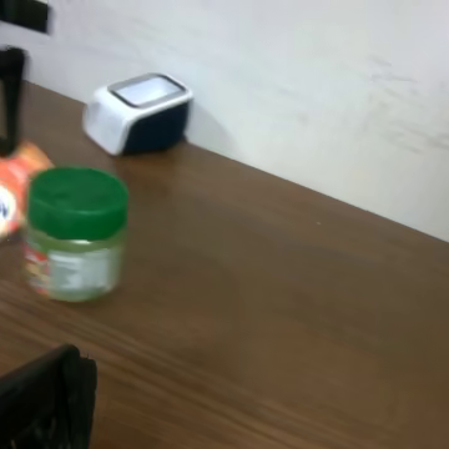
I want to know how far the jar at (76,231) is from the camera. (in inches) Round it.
Roughly 11 inches from the viewpoint.
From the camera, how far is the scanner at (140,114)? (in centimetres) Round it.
Roughly 51 centimetres from the viewpoint.
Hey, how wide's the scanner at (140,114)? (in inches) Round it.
I'd say 4 inches.
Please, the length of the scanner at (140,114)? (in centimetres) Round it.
Best guess, 15 centimetres.
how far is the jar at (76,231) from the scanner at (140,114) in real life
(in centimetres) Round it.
roughly 28 centimetres
